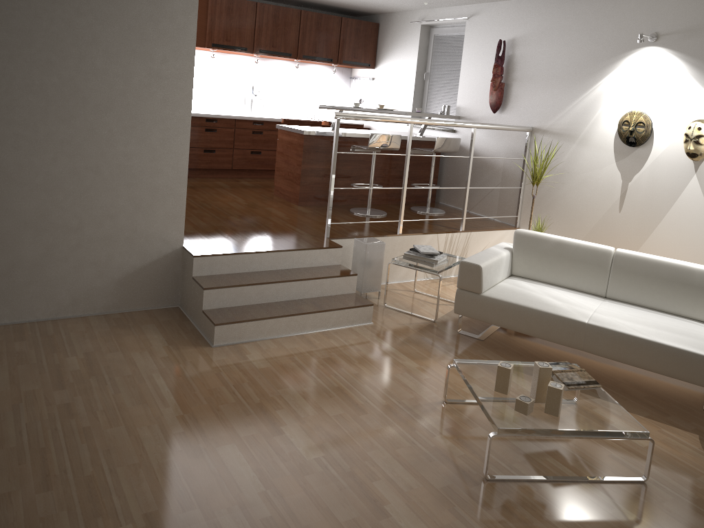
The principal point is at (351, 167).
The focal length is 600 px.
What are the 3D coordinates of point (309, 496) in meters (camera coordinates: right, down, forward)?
(-0.17, 1.36, 2.49)

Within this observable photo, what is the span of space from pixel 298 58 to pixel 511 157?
313 cm

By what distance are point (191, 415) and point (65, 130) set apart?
6.52 ft

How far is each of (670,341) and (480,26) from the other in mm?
4161

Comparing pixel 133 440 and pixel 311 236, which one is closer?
pixel 133 440

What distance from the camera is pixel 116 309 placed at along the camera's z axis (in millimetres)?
4186

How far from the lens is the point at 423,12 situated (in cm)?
763

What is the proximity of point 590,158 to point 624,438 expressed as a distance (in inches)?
127

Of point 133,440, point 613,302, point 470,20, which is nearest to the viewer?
point 133,440

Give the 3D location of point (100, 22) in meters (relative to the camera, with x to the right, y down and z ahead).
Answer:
(-1.61, -0.93, 3.85)

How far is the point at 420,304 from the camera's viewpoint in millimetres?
4956

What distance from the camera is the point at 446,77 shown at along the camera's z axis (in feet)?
24.5

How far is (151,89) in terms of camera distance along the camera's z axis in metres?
4.08

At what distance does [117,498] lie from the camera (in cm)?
237

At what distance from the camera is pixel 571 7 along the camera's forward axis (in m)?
5.73

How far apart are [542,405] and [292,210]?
3.55 meters

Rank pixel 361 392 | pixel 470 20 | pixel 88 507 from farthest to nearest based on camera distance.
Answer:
pixel 470 20
pixel 361 392
pixel 88 507

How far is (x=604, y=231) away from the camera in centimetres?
540

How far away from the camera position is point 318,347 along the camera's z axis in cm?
393

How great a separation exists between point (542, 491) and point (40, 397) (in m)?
2.46

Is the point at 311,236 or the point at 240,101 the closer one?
the point at 311,236

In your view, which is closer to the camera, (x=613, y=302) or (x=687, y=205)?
(x=613, y=302)

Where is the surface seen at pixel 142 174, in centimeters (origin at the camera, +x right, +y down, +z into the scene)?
(-144, 5, 414)
